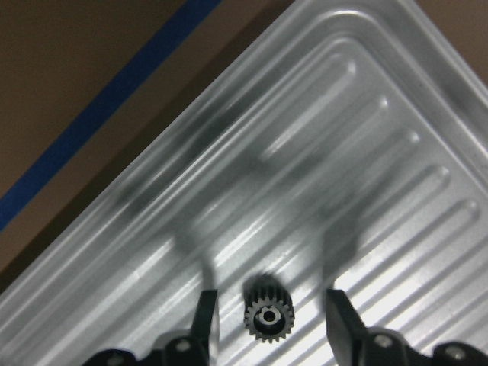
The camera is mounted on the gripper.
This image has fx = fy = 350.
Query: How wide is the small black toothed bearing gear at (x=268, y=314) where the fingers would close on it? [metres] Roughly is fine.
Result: Close to 0.02 m.
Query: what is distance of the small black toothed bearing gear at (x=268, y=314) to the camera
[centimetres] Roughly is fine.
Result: Roughly 16 cm.
